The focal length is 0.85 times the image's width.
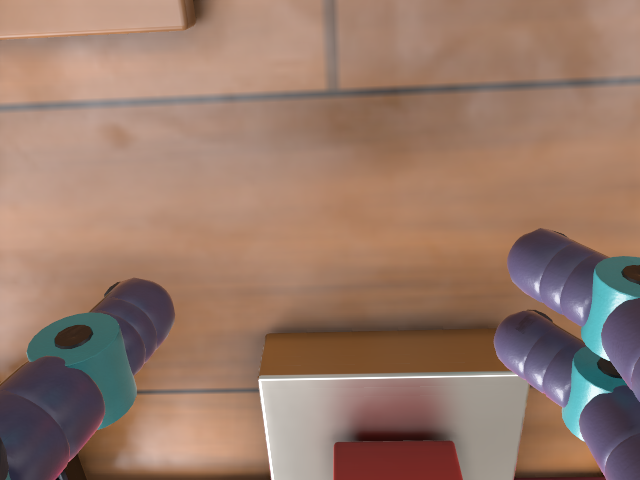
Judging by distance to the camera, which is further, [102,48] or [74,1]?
[102,48]

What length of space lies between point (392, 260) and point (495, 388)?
0.07 meters

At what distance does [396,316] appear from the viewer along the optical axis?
0.787ft

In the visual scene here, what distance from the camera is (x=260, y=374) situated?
0.22 metres

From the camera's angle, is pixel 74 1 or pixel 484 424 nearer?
pixel 74 1

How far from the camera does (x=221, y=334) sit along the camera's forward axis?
24.7 centimetres

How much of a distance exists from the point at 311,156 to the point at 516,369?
4.71 inches

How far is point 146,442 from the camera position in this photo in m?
0.28

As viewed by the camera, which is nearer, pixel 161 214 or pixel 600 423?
pixel 600 423

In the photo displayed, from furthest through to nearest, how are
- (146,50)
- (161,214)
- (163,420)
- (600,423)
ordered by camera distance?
1. (163,420)
2. (161,214)
3. (146,50)
4. (600,423)

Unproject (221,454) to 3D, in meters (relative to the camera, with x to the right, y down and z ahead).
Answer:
(-0.051, 0.112, 0.284)

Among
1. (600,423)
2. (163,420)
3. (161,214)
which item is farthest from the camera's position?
(163,420)

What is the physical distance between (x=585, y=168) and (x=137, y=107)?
0.17 meters

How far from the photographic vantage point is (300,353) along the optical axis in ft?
0.76

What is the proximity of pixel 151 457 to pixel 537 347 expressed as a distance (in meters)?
0.24

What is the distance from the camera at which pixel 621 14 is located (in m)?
0.18

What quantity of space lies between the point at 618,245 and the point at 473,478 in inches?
4.68

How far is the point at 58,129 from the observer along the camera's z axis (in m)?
0.20

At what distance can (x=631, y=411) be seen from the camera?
8.9 centimetres

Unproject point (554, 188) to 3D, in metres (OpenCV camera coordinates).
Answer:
(0.090, -0.020, 0.210)

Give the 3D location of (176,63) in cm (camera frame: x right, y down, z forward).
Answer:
(-5.0, -6.2, 19.2)

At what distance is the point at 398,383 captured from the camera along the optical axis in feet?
0.72

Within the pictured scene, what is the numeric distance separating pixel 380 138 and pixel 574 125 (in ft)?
0.23
